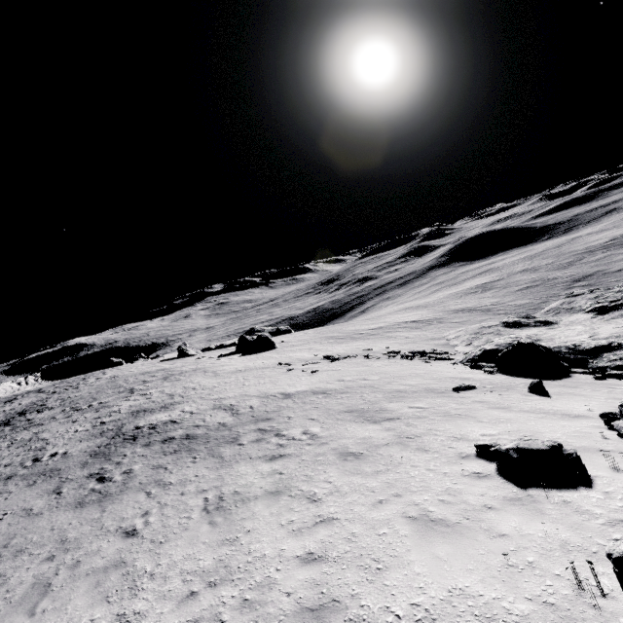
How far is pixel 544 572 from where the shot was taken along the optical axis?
4.27 m

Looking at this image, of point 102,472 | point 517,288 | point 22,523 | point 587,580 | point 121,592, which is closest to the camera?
point 587,580

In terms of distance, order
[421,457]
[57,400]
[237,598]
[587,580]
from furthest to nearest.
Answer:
[57,400] → [421,457] → [237,598] → [587,580]

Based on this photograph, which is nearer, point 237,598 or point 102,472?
point 237,598

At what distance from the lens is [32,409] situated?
3522cm

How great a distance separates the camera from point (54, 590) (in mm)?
7223

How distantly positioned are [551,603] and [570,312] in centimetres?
3866

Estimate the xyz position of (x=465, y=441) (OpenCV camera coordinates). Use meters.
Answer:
(4.46, 3.75, 9.00)

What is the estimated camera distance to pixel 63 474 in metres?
14.4

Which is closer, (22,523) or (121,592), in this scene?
(121,592)

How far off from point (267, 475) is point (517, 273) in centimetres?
8210

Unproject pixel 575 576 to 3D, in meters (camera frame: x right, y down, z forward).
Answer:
(3.48, 3.50, 4.11)

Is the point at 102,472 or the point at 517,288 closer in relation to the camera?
the point at 102,472

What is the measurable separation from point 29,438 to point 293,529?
26418mm

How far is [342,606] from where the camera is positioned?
458cm

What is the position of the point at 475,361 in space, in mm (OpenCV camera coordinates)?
(11897, 3636, 22594)

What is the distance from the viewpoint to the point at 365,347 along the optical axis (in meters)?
36.9

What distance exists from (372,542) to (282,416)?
9397mm

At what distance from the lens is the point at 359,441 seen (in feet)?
34.6

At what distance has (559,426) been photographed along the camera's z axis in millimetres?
8656

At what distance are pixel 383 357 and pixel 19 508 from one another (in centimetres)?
2512

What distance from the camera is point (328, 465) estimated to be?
9.40 m

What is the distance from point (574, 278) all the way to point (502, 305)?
49.1 feet
